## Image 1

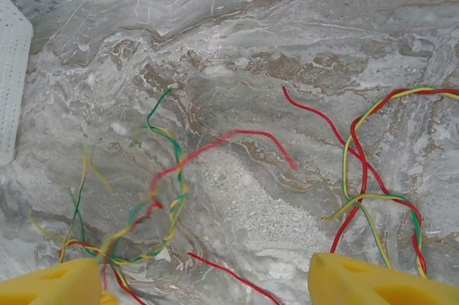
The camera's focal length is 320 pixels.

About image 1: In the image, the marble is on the right.
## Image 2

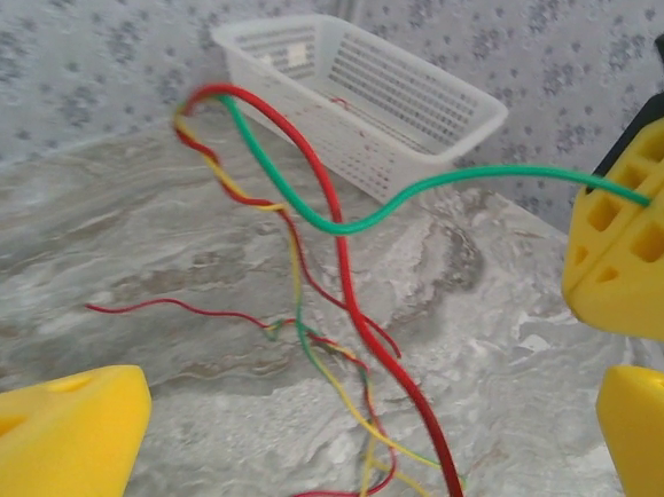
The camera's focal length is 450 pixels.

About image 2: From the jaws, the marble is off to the left as seen in the photo.
